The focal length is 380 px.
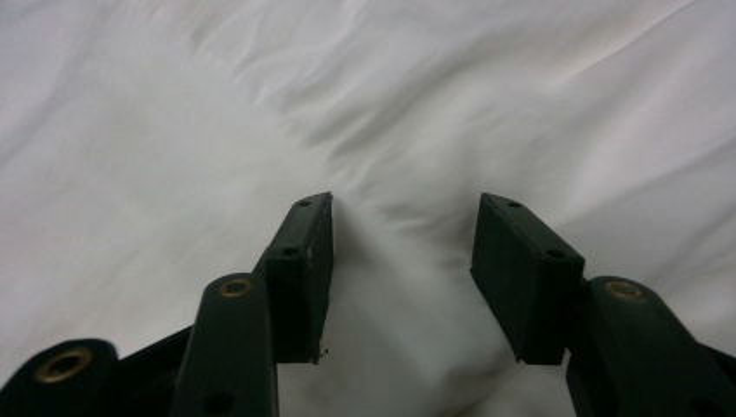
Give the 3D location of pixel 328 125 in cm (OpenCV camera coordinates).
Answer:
(-1.8, -3.8, 17.3)

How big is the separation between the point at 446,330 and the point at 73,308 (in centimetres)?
15.6

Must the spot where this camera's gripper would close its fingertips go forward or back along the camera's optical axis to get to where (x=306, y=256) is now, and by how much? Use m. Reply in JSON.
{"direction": "back", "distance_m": 0.039}

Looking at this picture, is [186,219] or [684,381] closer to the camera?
[684,381]

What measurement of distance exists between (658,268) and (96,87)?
0.923 feet

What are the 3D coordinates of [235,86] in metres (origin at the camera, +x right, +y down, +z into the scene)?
(-0.070, -0.064, 0.198)

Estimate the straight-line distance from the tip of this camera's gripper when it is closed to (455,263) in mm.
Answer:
27

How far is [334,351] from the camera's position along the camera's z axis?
11.6 centimetres

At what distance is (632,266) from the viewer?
0.403 ft

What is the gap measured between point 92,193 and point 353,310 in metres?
0.15

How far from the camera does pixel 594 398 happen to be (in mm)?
63

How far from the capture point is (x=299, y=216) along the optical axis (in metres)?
0.09

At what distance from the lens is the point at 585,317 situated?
6.6 centimetres

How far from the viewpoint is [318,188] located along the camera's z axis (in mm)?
161

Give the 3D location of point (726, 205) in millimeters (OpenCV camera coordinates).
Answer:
(116, -1, 121)

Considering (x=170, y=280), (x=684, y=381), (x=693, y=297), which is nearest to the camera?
(x=684, y=381)

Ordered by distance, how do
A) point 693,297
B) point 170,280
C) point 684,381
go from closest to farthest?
point 684,381
point 693,297
point 170,280

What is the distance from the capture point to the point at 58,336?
0.15 metres

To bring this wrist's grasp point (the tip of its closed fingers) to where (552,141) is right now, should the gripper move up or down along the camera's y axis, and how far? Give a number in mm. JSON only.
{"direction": "up", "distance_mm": 33}

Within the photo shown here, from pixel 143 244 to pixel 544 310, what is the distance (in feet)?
0.54

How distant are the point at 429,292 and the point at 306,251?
0.06 m

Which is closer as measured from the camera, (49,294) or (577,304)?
(577,304)

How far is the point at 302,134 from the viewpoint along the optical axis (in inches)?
6.90

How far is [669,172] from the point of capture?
13.1 cm

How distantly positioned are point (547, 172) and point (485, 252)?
6.3 cm

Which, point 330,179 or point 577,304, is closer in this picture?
point 577,304

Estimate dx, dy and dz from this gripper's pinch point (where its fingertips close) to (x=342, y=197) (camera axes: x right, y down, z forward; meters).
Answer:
(-0.018, -0.011, 0.034)
